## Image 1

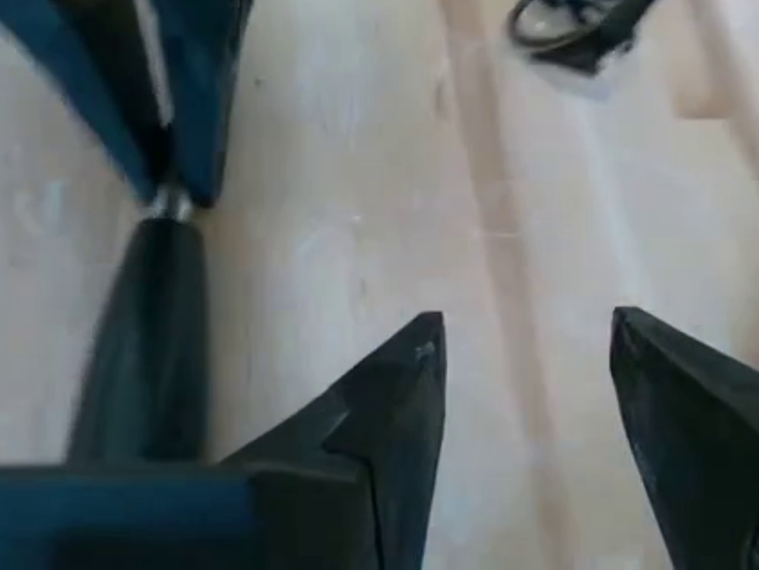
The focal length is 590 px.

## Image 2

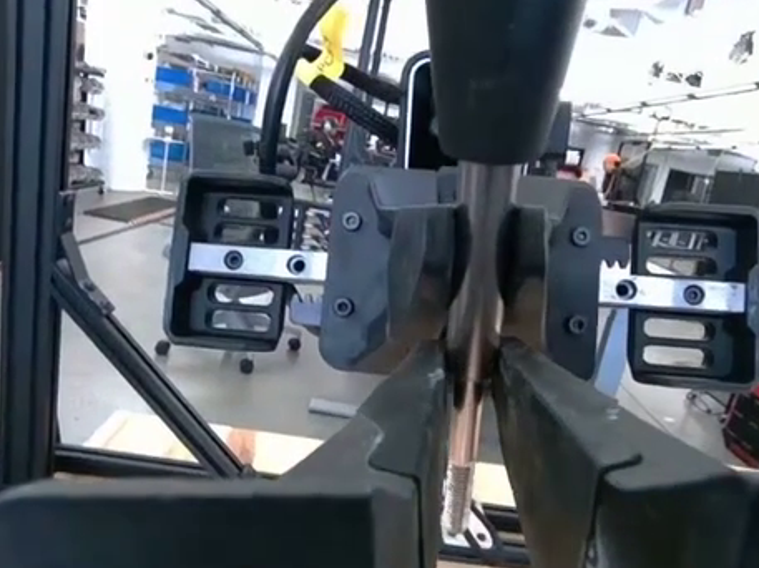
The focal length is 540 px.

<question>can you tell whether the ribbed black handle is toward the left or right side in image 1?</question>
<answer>Left</answer>
